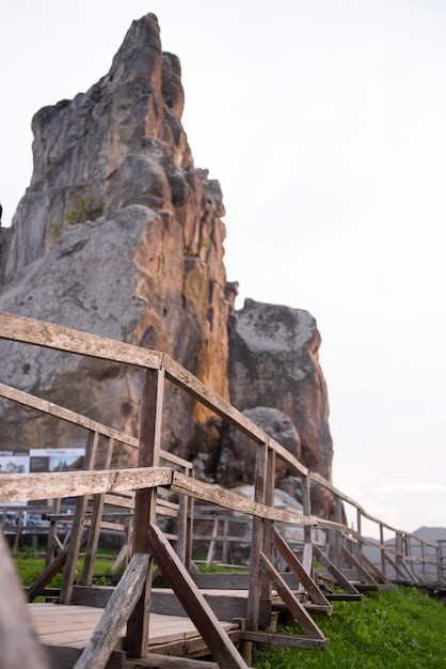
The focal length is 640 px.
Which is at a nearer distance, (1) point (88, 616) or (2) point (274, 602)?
(1) point (88, 616)

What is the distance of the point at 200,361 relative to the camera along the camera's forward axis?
1236 inches

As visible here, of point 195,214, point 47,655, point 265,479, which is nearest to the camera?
point 47,655

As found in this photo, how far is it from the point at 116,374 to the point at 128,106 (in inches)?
709

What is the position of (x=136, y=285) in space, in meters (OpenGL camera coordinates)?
(-3.53, 1.97, -25.78)

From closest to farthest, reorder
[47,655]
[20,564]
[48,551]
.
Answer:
[47,655] → [48,551] → [20,564]

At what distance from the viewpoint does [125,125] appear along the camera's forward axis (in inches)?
1350

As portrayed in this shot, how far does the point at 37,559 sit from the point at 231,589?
9.18m

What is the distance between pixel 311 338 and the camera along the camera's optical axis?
36969mm

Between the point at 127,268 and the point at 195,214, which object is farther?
the point at 195,214

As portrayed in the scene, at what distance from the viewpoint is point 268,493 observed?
568 cm

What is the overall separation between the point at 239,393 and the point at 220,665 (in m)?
32.4

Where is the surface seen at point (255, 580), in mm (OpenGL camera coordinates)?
(265, -2003, -5180)

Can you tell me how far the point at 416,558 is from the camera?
17859mm

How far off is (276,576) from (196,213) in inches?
1172

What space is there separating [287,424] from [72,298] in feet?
40.0

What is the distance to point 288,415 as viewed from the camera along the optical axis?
3459 cm

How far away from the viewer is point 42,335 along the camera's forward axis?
2.96 metres

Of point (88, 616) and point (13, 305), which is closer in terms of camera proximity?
point (88, 616)

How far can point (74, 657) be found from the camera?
3.12 meters

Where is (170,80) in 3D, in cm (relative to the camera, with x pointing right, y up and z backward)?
(-325, 1560, -3916)

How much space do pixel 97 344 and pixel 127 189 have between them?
94.3ft

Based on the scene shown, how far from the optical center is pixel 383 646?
21.9 feet
